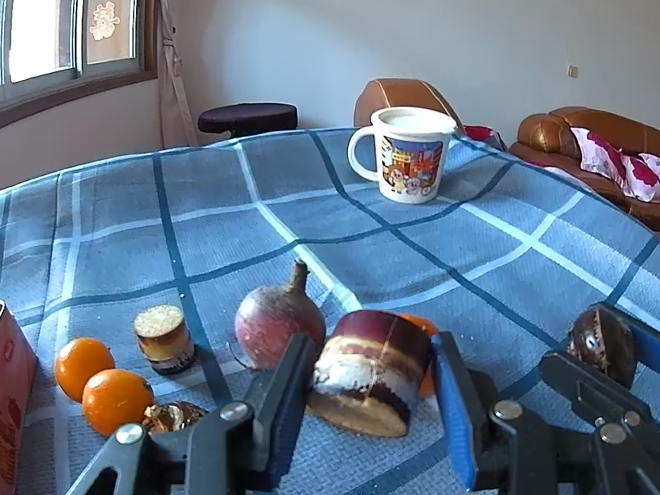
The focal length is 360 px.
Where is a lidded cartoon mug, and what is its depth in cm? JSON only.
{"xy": [408, 154], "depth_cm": 38.0}
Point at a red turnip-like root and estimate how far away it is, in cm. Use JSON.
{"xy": [279, 328], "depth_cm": 17.4}
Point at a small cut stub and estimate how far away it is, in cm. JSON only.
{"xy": [164, 339], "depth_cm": 17.2}
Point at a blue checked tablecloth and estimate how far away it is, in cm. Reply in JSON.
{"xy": [499, 260], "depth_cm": 32.1}
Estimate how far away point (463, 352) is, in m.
0.21
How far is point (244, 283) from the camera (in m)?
0.26
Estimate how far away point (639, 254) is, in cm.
27.3
